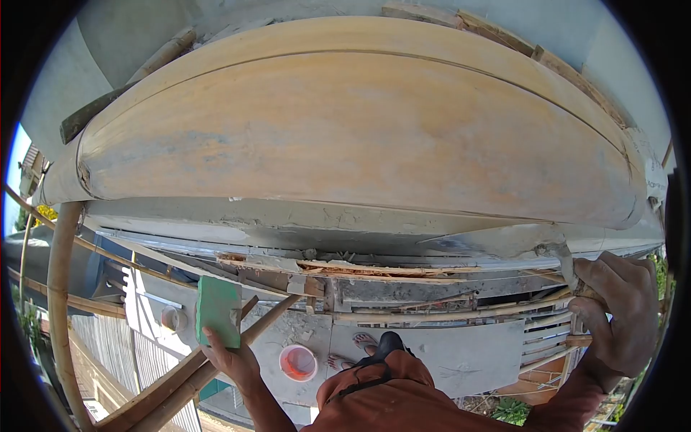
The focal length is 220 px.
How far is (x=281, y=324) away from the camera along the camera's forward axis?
133.3 cm

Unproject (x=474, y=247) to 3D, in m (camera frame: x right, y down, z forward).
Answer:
(0.121, 0.023, 0.179)

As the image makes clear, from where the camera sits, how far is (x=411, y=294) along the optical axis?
7.457 feet

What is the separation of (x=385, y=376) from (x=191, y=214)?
486 millimetres

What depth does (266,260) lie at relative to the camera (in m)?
0.139

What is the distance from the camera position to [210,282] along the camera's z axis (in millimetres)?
306

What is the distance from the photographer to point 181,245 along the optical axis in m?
0.261

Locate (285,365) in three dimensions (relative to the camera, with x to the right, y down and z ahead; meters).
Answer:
(-0.351, 0.858, 1.102)

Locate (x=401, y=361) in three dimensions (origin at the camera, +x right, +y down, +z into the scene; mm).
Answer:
(151, 366, 488)

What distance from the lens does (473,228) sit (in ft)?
0.496

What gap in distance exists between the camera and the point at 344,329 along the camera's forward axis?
1.319 m

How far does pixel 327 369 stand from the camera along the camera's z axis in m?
1.158

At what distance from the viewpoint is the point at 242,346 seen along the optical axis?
31.3 cm
